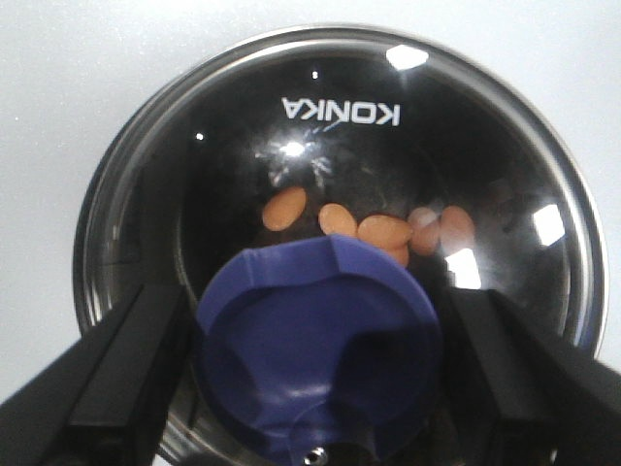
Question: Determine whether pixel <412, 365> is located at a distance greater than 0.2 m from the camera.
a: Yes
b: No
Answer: b

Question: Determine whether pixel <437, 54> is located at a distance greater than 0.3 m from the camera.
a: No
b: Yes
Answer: a

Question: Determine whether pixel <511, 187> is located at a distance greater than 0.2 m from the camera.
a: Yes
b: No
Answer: b

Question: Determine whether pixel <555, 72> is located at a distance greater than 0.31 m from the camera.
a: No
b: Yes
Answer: a

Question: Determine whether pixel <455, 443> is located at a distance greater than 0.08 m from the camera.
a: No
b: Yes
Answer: b

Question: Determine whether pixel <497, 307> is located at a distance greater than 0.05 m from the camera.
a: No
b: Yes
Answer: b

